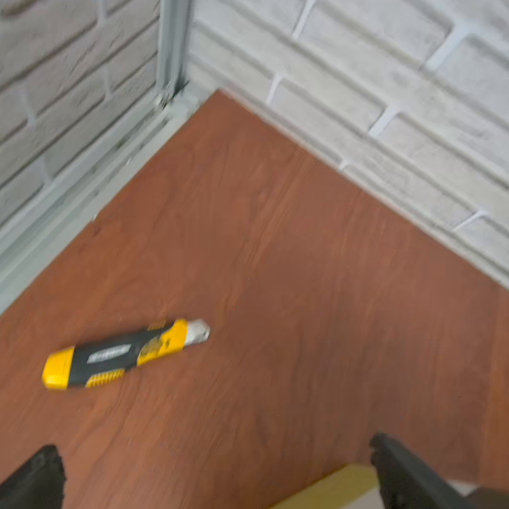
> Nudging the white logo so it sits nearer the image's vertical centre line means moving it which way, right or left?
right
> If the gripper closed right now aiming at the white logo, on which side of the white logo, from the camera's view, would the gripper close, left or right?
right
